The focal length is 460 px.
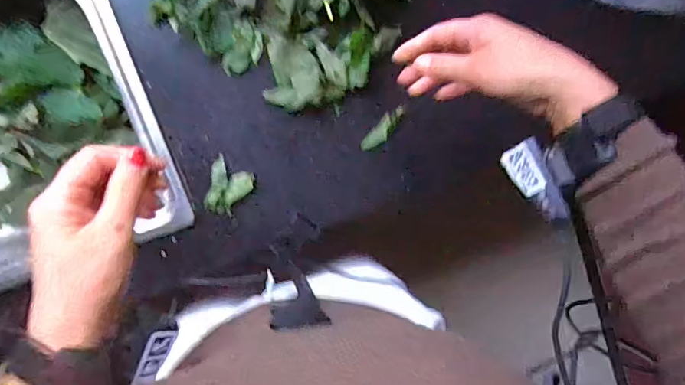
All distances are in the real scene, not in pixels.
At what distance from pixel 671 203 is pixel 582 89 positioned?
0.094 metres

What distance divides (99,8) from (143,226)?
234 millimetres

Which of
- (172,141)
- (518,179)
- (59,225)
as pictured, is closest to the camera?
(59,225)

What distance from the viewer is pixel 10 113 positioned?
20.92 inches

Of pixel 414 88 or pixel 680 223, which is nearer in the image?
pixel 680 223

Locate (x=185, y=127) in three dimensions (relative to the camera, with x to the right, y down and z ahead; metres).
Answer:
(-0.174, -0.072, 0.512)

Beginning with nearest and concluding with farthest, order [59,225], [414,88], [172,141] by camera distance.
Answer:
[59,225] < [414,88] < [172,141]

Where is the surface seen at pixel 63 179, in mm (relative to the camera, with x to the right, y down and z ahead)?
(-168, -8, 281)

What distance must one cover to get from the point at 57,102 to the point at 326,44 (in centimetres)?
32.3

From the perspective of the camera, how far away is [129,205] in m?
0.293

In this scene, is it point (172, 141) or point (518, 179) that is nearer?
point (518, 179)

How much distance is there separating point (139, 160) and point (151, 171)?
0.012 meters

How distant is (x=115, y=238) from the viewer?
281mm

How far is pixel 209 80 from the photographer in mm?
510

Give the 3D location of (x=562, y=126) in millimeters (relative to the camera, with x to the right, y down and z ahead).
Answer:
(159, -48, 332)

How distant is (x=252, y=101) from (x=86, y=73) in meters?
0.210

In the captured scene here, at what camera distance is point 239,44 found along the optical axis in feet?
1.648

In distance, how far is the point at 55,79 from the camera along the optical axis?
0.541 meters

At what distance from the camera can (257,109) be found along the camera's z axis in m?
0.530

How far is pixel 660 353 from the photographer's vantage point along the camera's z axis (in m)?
0.303

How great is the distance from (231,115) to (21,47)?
0.247 meters

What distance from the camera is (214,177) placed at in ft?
1.711

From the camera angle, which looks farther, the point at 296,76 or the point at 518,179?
the point at 296,76
